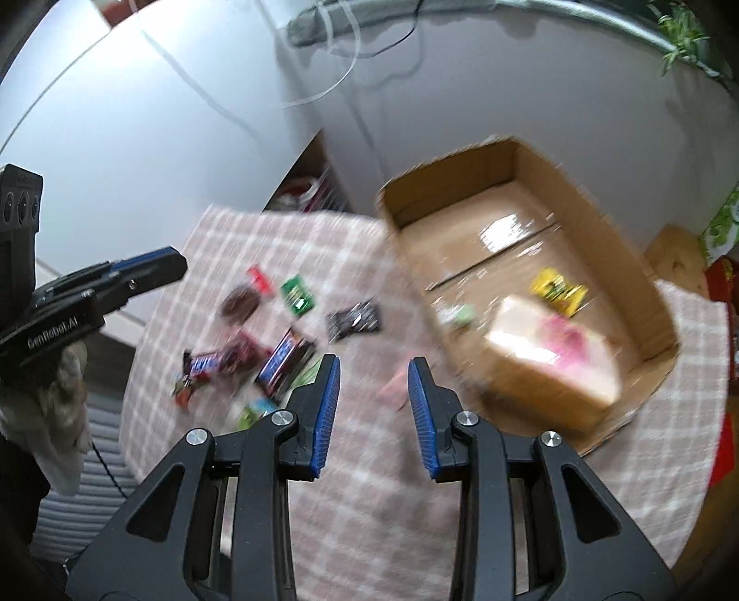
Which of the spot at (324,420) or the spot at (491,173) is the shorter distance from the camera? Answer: spot at (324,420)
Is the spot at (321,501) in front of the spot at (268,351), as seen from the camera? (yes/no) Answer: yes
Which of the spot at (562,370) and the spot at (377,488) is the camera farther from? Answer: spot at (377,488)
